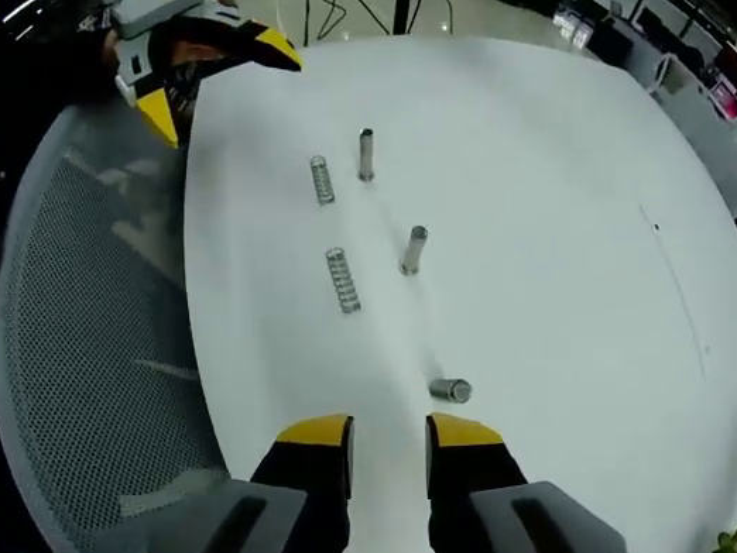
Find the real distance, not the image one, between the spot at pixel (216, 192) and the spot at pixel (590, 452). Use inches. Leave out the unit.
18.0
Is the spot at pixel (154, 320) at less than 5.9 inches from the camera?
no
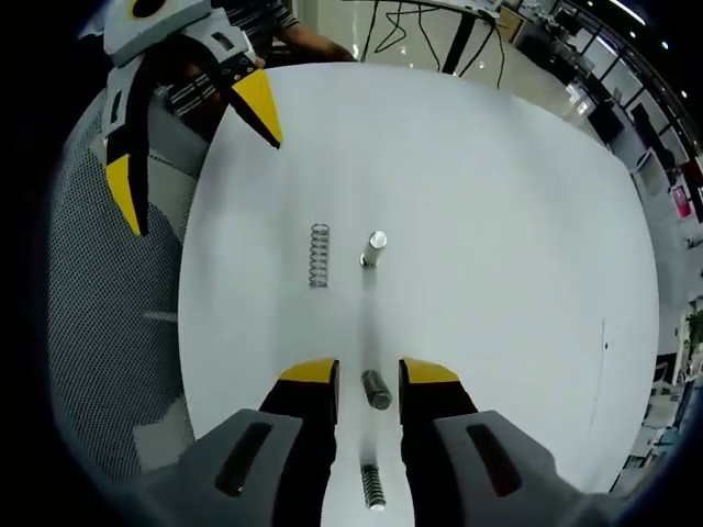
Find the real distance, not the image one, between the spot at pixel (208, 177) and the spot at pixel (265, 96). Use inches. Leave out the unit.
6.7
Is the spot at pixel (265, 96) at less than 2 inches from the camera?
no
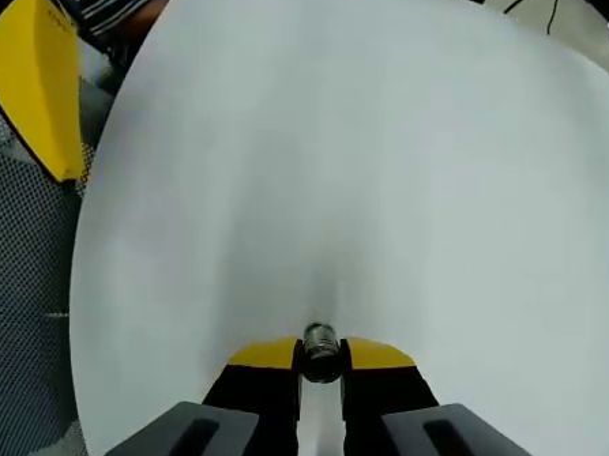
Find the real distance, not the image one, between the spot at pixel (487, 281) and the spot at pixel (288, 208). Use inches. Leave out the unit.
5.1
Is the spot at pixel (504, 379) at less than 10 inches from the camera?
yes
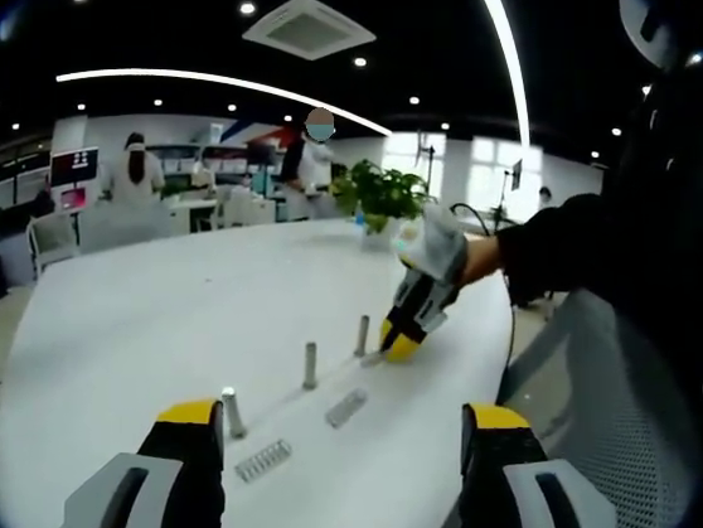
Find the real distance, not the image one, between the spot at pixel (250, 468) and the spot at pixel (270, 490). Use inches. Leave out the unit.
1.1
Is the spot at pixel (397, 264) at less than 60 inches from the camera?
yes
